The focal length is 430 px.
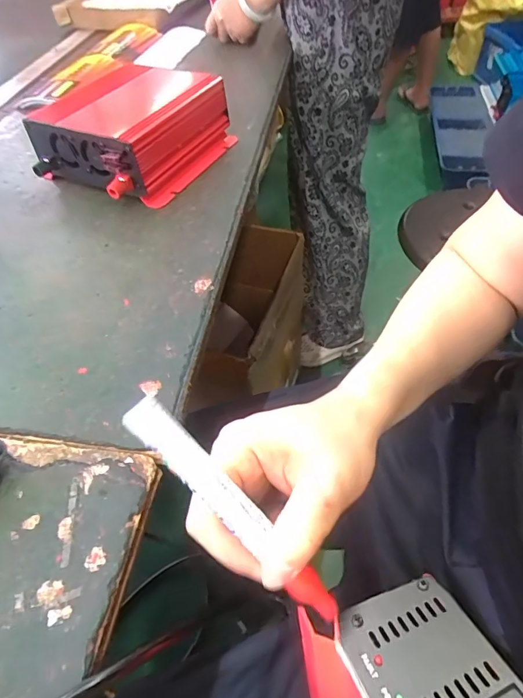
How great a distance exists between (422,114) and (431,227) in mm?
1467

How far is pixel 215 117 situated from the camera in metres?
0.481

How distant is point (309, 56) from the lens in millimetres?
710

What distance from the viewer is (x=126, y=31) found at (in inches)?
27.56

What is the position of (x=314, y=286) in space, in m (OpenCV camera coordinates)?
(0.133, -0.156, 1.074)

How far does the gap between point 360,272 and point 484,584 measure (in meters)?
0.797

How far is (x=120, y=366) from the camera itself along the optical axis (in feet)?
1.008

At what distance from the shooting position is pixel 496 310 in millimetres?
320

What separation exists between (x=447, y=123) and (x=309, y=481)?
1913 millimetres

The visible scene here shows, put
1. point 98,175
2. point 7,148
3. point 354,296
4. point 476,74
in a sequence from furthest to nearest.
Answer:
1. point 476,74
2. point 354,296
3. point 7,148
4. point 98,175

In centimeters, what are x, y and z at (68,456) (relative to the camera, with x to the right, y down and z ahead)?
(-12.1, 6.7, 26.8)

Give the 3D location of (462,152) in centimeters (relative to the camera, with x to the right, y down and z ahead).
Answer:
(74.4, -72.5, 158.2)

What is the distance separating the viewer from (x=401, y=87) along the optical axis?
78.61 inches

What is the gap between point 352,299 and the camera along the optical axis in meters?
1.060

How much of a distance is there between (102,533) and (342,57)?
782 mm

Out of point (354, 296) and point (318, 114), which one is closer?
point (318, 114)

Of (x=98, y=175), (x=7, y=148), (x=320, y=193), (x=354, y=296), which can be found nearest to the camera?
(x=98, y=175)

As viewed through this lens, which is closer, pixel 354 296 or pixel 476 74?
pixel 354 296

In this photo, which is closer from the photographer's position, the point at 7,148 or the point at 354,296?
the point at 7,148

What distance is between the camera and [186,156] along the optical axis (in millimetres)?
461

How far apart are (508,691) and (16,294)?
400 millimetres

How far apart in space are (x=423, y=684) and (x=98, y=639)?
0.147 meters

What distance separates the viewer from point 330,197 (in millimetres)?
891
